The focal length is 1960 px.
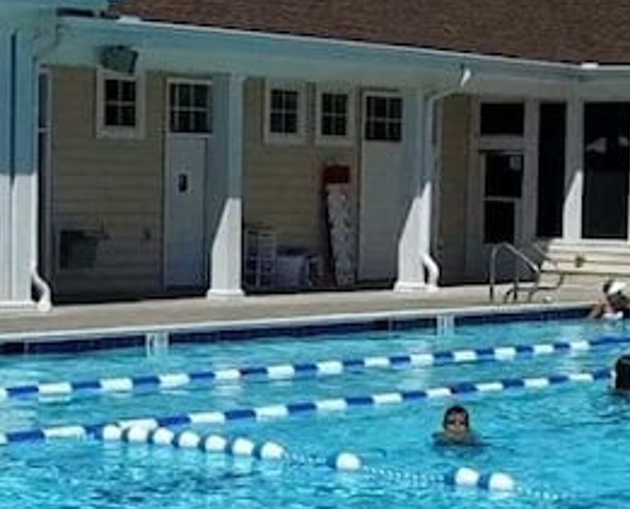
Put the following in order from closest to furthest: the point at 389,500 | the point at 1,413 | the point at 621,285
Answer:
the point at 389,500, the point at 1,413, the point at 621,285

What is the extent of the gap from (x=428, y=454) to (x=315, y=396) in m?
2.69

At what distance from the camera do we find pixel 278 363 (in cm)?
1804

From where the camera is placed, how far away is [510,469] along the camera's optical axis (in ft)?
43.7

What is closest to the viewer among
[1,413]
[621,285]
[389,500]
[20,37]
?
[389,500]

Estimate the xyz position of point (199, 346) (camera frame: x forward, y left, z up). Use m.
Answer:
(18.71, 1.10, -0.87)

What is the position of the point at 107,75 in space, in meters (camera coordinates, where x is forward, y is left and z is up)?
(22.59, 2.39, 2.06)

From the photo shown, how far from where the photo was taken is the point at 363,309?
2109cm

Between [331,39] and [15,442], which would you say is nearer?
[15,442]

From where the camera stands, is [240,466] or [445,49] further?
[445,49]

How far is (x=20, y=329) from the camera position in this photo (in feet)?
57.9

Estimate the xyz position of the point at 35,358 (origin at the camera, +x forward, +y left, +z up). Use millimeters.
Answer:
(17291, 2455, -908)

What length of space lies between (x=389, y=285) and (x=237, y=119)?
4307 mm

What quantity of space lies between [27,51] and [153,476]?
765cm

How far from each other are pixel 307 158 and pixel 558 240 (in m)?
4.04

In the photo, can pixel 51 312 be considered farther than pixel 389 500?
Yes

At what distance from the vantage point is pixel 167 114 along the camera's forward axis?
2327cm

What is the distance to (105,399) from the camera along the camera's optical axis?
15542mm

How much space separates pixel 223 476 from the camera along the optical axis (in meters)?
12.7

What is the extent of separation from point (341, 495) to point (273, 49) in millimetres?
10171

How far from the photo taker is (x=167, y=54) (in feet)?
69.7

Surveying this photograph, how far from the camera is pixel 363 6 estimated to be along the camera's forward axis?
24163 millimetres

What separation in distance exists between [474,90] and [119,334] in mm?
8924
